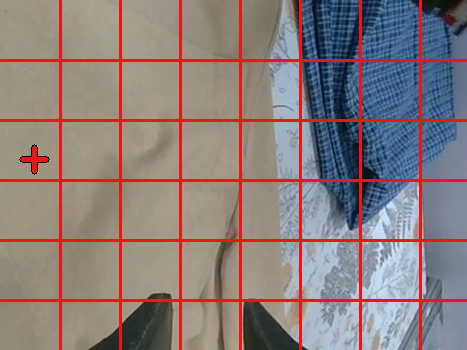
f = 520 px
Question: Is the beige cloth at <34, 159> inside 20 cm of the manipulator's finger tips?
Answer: Yep.

